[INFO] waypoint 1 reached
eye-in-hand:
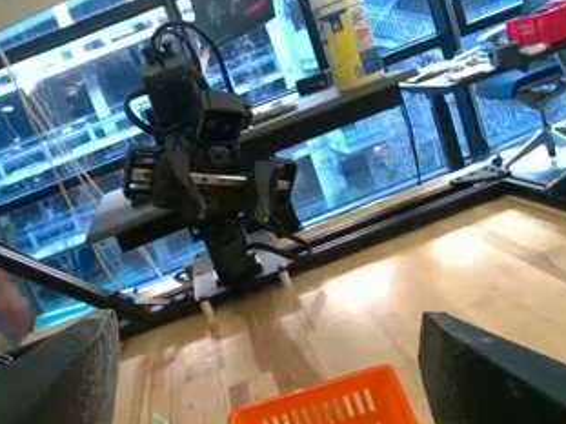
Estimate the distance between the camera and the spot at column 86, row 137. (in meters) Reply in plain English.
The spot at column 86, row 137 lies at roughly 2.83 m from the camera.
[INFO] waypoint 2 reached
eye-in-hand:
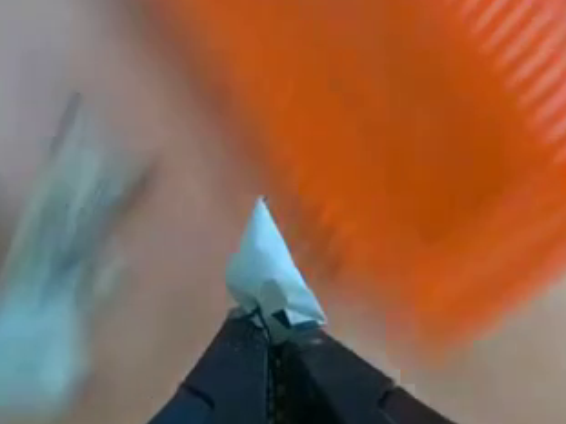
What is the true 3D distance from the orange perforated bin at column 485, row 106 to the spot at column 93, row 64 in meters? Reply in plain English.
The direct distance between the orange perforated bin at column 485, row 106 and the spot at column 93, row 64 works out to 0.12 m.
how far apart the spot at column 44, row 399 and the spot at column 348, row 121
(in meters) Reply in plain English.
Straight-line distance, the spot at column 44, row 399 to the spot at column 348, row 121: 0.12 m.
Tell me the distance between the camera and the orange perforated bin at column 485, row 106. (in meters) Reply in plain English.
The orange perforated bin at column 485, row 106 is at a depth of 0.19 m.
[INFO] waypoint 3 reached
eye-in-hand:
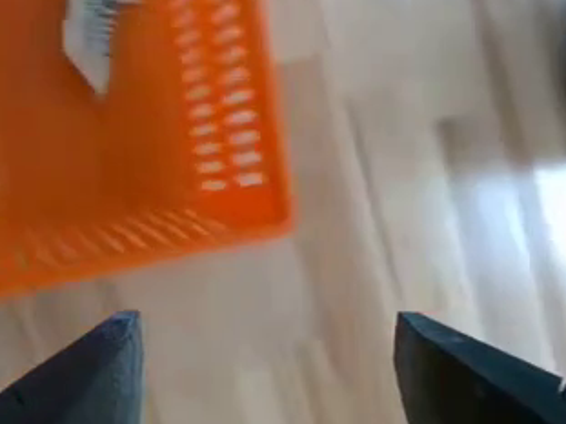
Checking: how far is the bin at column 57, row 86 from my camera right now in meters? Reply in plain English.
The bin at column 57, row 86 has a depth from the camera of 0.21 m.
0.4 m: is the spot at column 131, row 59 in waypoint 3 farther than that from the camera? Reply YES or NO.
NO
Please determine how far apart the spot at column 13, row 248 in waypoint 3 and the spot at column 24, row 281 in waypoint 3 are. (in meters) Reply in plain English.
The spot at column 24, row 281 in waypoint 3 lies at a distance from the spot at column 13, row 248 in waypoint 3 of about 0.03 m.
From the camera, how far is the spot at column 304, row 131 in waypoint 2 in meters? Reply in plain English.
The spot at column 304, row 131 in waypoint 2 sits 0.18 m from the camera.
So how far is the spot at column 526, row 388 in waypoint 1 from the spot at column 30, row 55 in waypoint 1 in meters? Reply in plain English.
Taking depth into account, the spot at column 526, row 388 in waypoint 1 and the spot at column 30, row 55 in waypoint 1 are 2.98 m apart.
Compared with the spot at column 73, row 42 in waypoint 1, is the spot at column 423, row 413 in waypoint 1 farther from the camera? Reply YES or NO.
NO
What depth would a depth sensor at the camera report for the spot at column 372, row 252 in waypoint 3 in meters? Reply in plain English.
Seen from the camera, the spot at column 372, row 252 in waypoint 3 lies at a depth of 0.27 m.
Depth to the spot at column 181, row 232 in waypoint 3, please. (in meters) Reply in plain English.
Seen from the camera, the spot at column 181, row 232 in waypoint 3 lies at a depth of 0.19 m.
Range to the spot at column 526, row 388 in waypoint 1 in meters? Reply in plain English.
The range from the camera to the spot at column 526, row 388 in waypoint 1 is 0.08 m.
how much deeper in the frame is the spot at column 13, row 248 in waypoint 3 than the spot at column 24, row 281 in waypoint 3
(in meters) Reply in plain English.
Seen from the camera, the spot at column 13, row 248 in waypoint 3 lies further off than the spot at column 24, row 281 in waypoint 3 by about 0.03 m.
